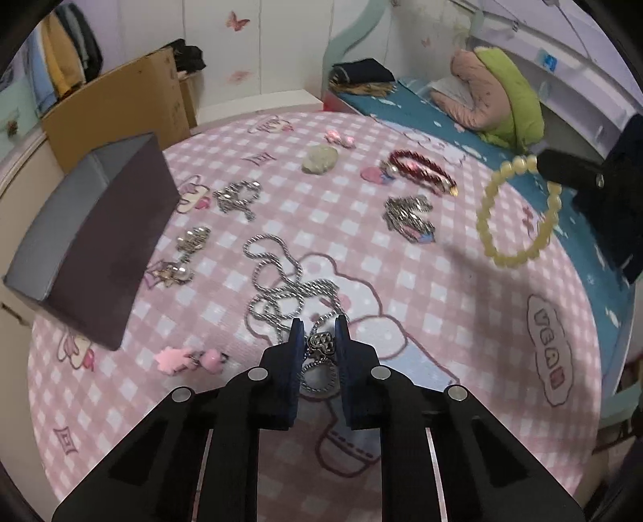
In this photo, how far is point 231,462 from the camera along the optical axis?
0.141 ft

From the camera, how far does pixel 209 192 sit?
193 millimetres

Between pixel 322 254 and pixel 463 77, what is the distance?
62.05 inches

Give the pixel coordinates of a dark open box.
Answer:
(97,237)

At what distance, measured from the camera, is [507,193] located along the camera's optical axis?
223mm

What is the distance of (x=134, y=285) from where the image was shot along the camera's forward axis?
13.5 cm

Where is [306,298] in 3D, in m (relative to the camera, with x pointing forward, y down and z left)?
(0.144, 0.018, 0.006)

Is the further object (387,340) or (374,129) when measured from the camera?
(374,129)

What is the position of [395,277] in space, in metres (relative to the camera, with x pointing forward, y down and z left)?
(0.154, 0.007, -0.050)

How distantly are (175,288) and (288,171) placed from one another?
0.137m

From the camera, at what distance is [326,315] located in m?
0.139

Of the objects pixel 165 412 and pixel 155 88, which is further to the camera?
pixel 155 88

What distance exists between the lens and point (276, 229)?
17.2 cm

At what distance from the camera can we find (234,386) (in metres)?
0.070

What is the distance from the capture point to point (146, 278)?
14.5 centimetres

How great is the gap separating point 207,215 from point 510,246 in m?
0.263

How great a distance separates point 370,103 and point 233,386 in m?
1.328

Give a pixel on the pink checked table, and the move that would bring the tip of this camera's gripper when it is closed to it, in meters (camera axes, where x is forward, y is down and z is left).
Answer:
[442, 321], offset (0.007, -0.001, -0.078)

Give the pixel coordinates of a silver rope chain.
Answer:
(281, 281)

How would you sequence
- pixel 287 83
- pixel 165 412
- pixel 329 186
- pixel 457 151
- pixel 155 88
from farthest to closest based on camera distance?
pixel 287 83 → pixel 155 88 → pixel 457 151 → pixel 329 186 → pixel 165 412
